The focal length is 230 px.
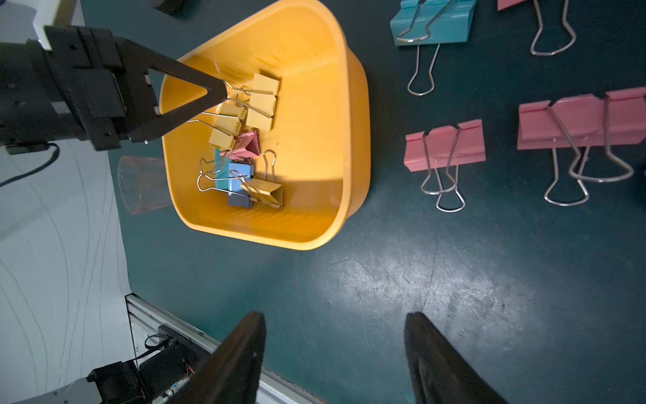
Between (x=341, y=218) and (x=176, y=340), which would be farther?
(x=176, y=340)

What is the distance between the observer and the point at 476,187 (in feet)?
0.540

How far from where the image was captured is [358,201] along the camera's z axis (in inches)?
6.86

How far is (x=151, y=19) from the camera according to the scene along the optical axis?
381 mm

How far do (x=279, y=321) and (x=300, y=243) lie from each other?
0.571 feet

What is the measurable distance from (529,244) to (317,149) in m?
0.181

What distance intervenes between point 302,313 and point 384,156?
194mm

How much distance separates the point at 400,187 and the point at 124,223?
655mm

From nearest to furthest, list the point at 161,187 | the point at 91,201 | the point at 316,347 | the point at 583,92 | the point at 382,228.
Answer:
the point at 583,92 < the point at 382,228 < the point at 316,347 < the point at 161,187 < the point at 91,201

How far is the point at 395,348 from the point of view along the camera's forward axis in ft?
0.691

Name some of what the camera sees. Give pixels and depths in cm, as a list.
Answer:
- yellow binder clip (263, 102): 24.9 cm

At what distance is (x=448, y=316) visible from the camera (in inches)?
7.22

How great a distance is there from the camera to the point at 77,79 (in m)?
0.144

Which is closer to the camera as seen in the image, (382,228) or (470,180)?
(470,180)

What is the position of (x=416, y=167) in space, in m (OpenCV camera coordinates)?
(0.067, -0.021, 0.173)

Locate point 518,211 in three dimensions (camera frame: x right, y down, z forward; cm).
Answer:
(12.8, 0.9, 15.3)

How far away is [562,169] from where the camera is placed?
140 millimetres

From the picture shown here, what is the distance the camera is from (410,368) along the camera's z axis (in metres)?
0.077
